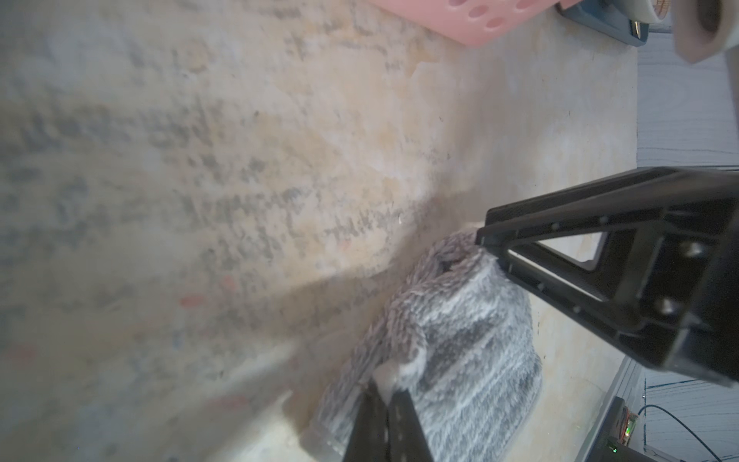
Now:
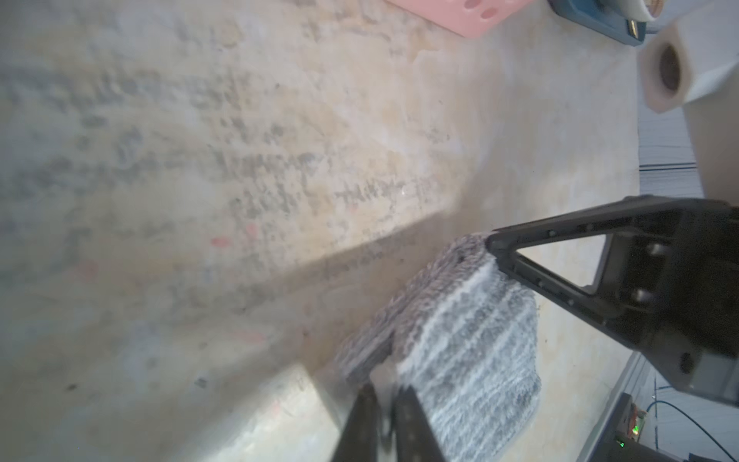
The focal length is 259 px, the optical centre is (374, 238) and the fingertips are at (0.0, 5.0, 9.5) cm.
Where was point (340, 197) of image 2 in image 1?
[330, 234]
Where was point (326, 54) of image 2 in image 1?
[314, 73]
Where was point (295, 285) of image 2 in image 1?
[280, 337]
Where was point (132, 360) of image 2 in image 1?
[85, 452]
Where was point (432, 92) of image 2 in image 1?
[431, 109]
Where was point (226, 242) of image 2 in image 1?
[198, 301]
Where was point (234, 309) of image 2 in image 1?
[209, 374]
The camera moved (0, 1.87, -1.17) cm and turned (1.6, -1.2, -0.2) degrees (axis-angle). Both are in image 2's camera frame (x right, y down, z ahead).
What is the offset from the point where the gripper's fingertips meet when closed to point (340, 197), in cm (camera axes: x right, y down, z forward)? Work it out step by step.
Same point in image 1: (330, 234)
Lens distortion: small
Without the rotation = (330, 234) rotated by (-1.6, 1.2, 0.2) degrees = (336, 241)
Shift in y = 241 − 197 = 44 px
Pixels from centre = 241 − 238 = 3 px
Depth = (focal length × move down − pixels from centre × move ahead) / shift = (259 × 1.87 − 3 × (-1.17)) / 44 = (484.33 − (-3.51)) / 44 = 487.84 / 44 = 11.1 cm
Right of the camera = (x − centre x) × depth / focal length = (340 − 374) × 11.1 / 259 = -1.5 cm
Down from the camera = (y − centre y) × depth / focal length = (197 − 238) × 11.1 / 259 = -1.8 cm
From the fingertips = (right, down, depth) − fingertips = (-1.5, -1.8, 11.1) − (0.0, 5.0, 9.5) = (-1.5, -6.8, 1.6) cm
Between the fingers? no
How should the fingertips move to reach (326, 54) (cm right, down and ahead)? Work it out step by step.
Same point in image 1: (314, 73)
Lens distortion: small, but non-square pixels can throw off triangulation
Estimated depth ≈ 11.2 cm
Right of the camera ≈ -2.1 cm
Down from the camera ≈ -7.5 cm
From the fingertips = (right, down, depth) − fingertips = (-2.1, -7.5, 11.2) − (0.0, 5.0, 9.5) = (-2.1, -12.5, 1.7) cm
Between the fingers? no
